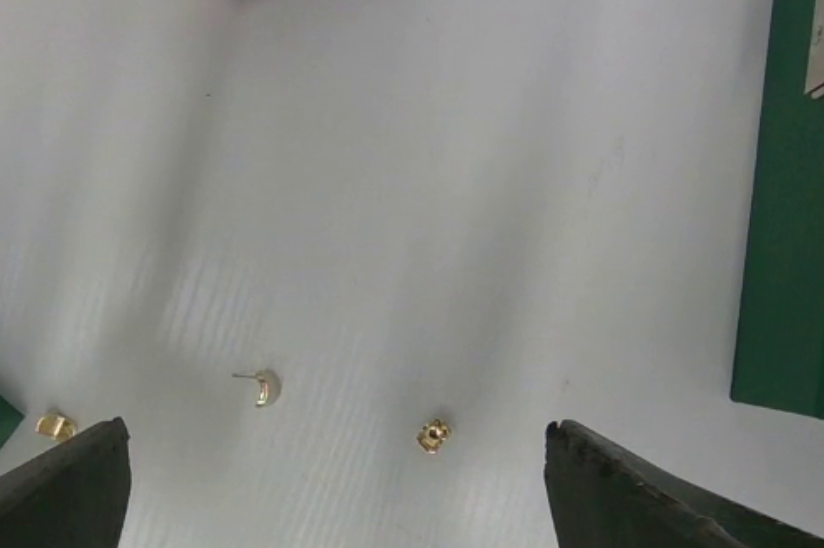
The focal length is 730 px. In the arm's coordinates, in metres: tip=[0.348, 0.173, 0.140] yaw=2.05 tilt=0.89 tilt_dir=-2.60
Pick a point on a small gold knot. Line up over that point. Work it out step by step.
Small gold knot: pixel (433, 437)
Spot straight below the gripper: (363, 397)
Offset right in the picture ≈ 0.026 m
Offset up in the picture ≈ -0.015 m
Picture right, in the arm's axes = (cos(yaw), sin(yaw)) = (cos(2.05), sin(2.05)) = (-0.461, 0.887)
Picture up, in the arm's axes = (-sin(yaw), cos(yaw)) = (-0.887, -0.461)
Move = offset right × picture right + offset up × picture up = 0.026 × (-0.461, 0.887) + (-0.015) × (-0.887, -0.461) = (0.001, 0.030) m
Target = tip + move = (0.348, 0.173) + (0.001, 0.030) = (0.349, 0.203) m
Distance to move = √(0.001² + 0.030²) = 0.030 m
Lined up before the move (within 0.02 m)? 0.030 ≥ 0.02, so no
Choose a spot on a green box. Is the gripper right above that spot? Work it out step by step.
Green box: pixel (796, 198)
Spot straight below the gripper: (363, 397)
Offset right in the picture ≈ 0.141 m
Offset up in the picture ≈ 0.066 m
Picture right, in the arm's axes = (cos(yaw), sin(yaw)) = (cos(2.05), sin(2.05)) = (-0.461, 0.887)
Picture up, in the arm's axes = (-sin(yaw), cos(yaw)) = (-0.887, -0.461)
Move = offset right × picture right + offset up × picture up = 0.141 × (-0.461, 0.887) + 0.066 × (-0.887, -0.461) = (-0.124, 0.095) m
Target = tip + move = (0.348, 0.173) + (-0.124, 0.095) = (0.224, 0.268) m
Distance to move = √((-0.124)² + 0.095²) = 0.156 m
Lined up (within 0.02 m)? 0.156 ≥ 0.02, so no
